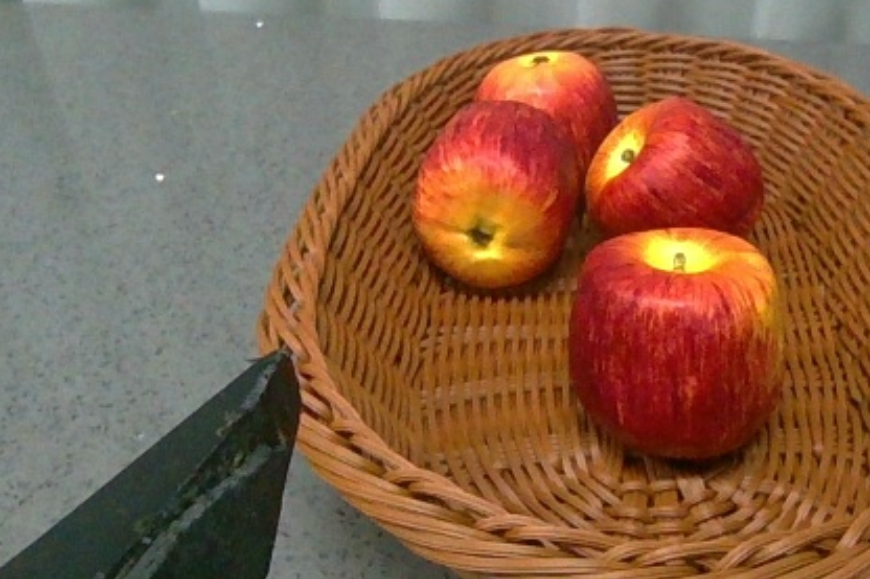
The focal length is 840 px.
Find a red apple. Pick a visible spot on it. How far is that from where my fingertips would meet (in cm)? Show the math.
Where the fingertips would meet: pixel (632, 365), depth ≈ 10.2 cm
Red apple: pixel (498, 178), depth ≈ 30.8 cm
Forward = object depth − fingertip depth = 30.8 − 10.2 = 20.6 cm
Right of the fingertips ≈ -3.1 cm
Down from the fingertips ≈ -2.5 cm
Total distance = √(forward² + right² + down²) = √(20.6² + (-3.1)² + (-2.5)²) = 21.0 cm
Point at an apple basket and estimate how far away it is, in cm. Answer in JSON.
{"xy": [446, 427], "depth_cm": 27.2}
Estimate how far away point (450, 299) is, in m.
0.33
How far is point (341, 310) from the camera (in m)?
0.27
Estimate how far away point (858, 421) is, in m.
0.28
